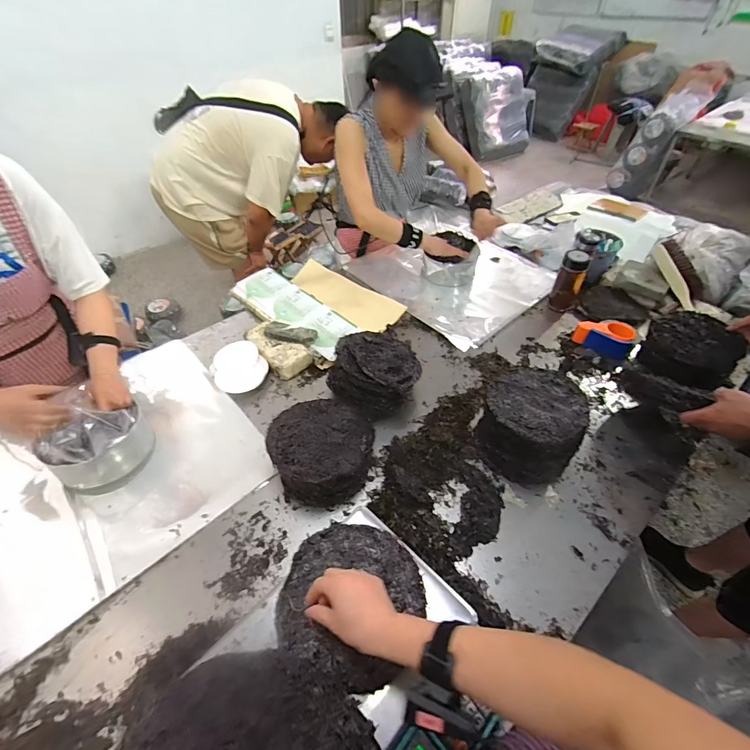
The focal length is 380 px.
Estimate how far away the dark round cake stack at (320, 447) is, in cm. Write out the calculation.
Edge pixels: (319, 399), (319, 508)
Real span: about 24.0 cm
Span in the image = 508 - 399 = 109 px
Distance from the camera = focal length * real span / span in the image = 380 * 24.0 / 109 = 83.7 cm
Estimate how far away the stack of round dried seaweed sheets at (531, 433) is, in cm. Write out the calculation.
Edge pixels: (531, 368), (531, 486)
Real span: about 26.5 cm
Span in the image = 486 - 368 = 118 px
Distance from the camera = focal length * real span / span in the image = 380 * 26.5 / 118 = 85.3 cm
